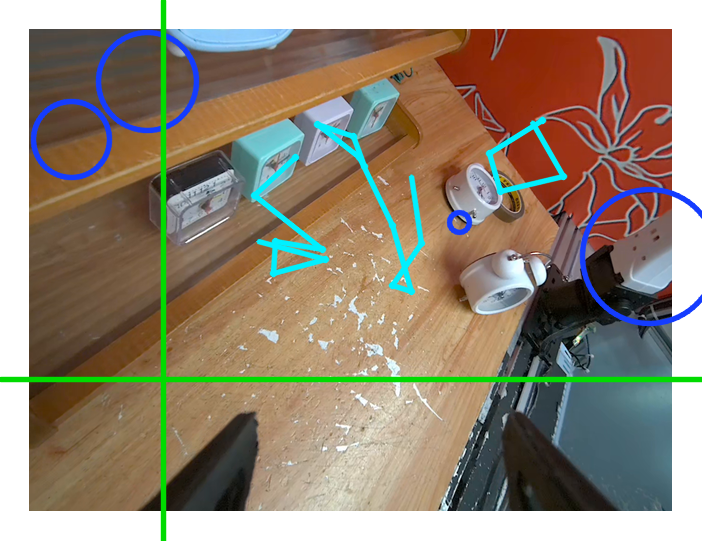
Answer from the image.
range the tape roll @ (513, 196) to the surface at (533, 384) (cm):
33.0
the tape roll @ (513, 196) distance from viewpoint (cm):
59.0
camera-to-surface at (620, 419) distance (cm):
51.5
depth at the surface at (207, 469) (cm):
7.7
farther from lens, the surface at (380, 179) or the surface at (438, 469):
surface at (380, 179)
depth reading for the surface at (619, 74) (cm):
53.6
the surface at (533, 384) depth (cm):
44.5
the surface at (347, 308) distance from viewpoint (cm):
34.4
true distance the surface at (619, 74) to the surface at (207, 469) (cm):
81.3
